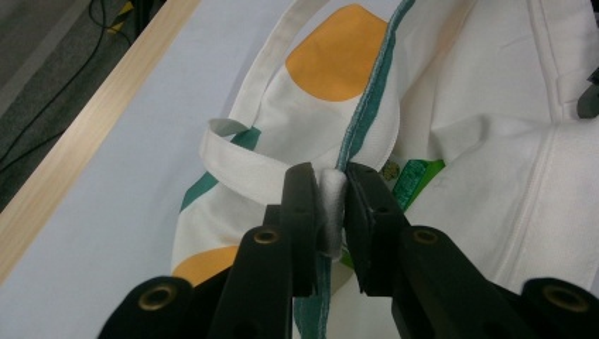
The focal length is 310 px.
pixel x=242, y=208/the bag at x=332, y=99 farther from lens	The bag at x=332, y=99
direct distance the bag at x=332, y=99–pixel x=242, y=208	152 mm
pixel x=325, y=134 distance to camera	291 mm
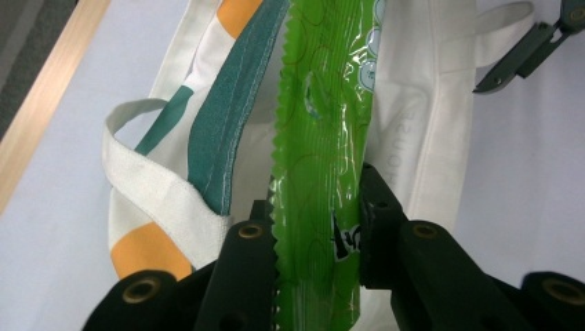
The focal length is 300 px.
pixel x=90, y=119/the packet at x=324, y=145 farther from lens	Pixel x=90, y=119
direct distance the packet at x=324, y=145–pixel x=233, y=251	36 mm
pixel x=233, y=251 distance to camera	66 mm
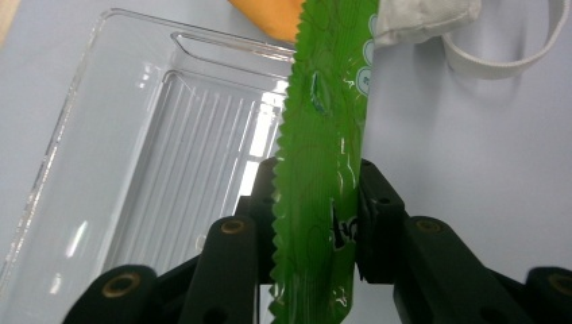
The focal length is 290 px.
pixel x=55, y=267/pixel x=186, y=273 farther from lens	Pixel x=55, y=267
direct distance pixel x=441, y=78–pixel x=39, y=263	349 mm
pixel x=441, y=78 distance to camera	234 mm
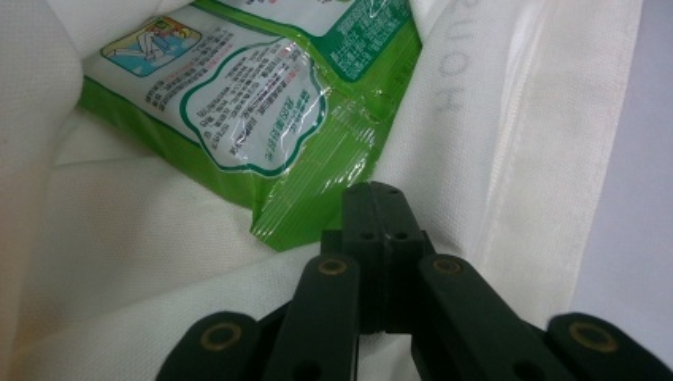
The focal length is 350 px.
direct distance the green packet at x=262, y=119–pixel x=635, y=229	157 mm
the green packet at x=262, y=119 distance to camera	104 mm
